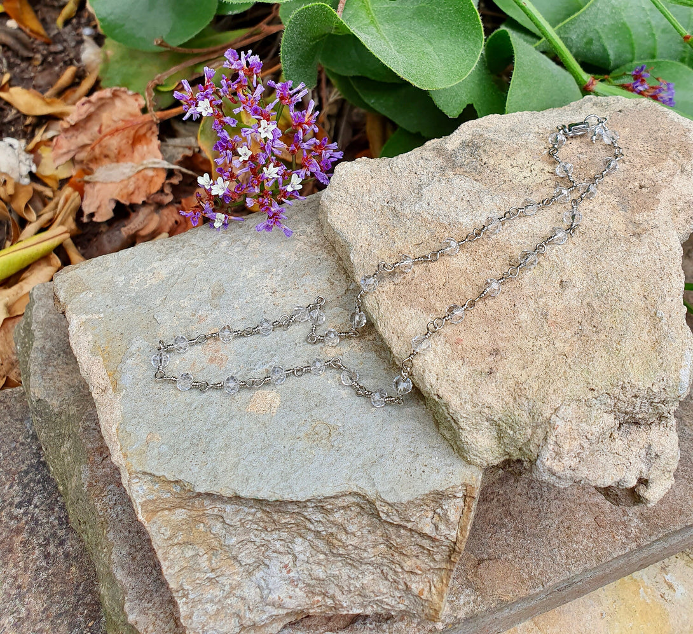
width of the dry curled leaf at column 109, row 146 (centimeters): 5.1
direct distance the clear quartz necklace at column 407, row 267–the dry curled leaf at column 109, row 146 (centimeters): 17.7
